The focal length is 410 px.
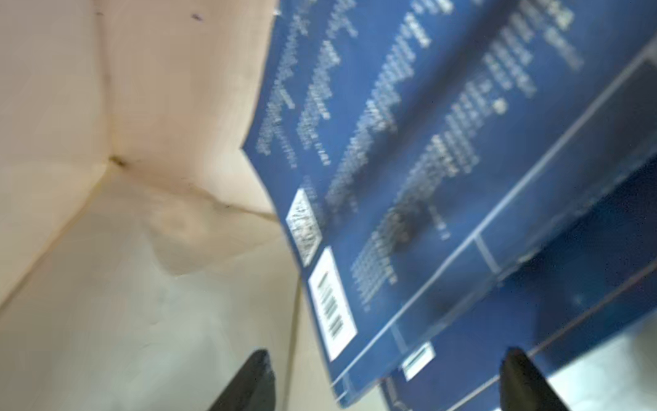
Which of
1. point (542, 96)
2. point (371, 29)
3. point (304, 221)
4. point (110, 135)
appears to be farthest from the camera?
point (110, 135)

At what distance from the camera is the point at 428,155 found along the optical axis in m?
0.104

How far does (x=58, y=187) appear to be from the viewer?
221 millimetres

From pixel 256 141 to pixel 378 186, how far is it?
3.23 inches

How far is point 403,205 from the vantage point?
0.116 m

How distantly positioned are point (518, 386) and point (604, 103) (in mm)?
54

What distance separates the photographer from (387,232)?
0.409ft

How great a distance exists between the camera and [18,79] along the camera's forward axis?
17.4 centimetres

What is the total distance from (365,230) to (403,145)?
0.033m

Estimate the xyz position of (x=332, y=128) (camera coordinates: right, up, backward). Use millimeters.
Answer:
(2, 25, -140)

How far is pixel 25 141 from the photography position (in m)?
0.190

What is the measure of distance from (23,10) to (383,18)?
0.142 m

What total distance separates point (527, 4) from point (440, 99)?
0.029 m

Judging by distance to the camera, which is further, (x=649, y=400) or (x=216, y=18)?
(x=216, y=18)

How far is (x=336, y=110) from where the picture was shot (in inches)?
5.29

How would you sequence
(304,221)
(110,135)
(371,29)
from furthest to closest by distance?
(110,135) → (304,221) → (371,29)

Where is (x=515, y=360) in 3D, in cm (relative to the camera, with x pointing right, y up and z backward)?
(4.0, -3.0, -8.9)

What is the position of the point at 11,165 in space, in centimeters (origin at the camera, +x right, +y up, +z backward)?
(-12.9, 1.7, -18.9)

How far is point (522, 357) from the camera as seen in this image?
0.292 feet

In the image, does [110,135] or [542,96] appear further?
[110,135]

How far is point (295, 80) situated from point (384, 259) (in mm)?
69

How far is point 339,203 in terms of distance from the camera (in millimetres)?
145
